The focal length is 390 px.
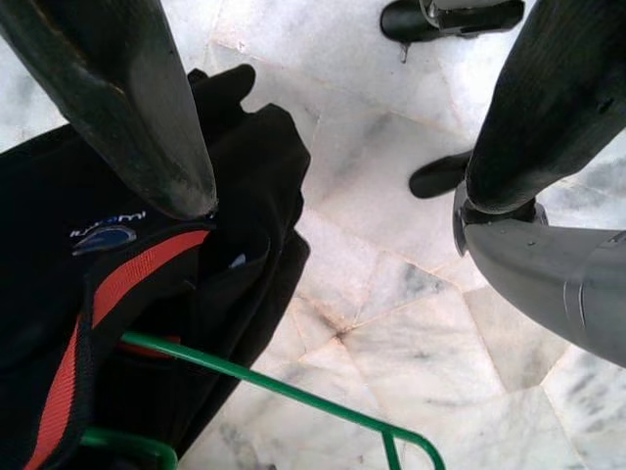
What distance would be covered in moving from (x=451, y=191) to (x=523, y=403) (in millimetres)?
589

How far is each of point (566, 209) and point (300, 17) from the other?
1.966 feet

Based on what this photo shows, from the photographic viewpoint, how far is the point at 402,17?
23.77 inches

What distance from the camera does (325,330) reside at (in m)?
0.88

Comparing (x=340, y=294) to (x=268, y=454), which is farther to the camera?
(x=268, y=454)

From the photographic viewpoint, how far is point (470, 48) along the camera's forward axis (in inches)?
25.28

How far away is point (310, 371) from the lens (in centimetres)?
93.0

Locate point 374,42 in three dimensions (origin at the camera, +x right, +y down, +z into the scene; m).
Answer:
(0.102, -0.333, 0.647)

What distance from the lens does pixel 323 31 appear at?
652 mm

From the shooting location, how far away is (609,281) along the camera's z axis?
0.726ft

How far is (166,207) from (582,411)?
1164 millimetres

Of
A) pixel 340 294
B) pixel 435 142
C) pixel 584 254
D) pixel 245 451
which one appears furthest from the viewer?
pixel 245 451

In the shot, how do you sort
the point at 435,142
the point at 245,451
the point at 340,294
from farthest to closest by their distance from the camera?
the point at 245,451 → the point at 340,294 → the point at 435,142

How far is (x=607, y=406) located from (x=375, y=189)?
783mm

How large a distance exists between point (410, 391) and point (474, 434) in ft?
0.75

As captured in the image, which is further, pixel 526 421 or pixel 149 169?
pixel 526 421

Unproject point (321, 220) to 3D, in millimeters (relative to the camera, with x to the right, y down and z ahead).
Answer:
(17, -43, 779)

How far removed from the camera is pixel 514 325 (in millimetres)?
844

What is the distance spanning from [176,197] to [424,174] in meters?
0.67

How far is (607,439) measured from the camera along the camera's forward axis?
0.96 m

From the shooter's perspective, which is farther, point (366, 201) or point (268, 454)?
point (268, 454)

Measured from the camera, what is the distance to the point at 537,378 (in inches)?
35.54

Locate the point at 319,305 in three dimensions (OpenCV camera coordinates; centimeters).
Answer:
(1.5, 13.9, 85.5)
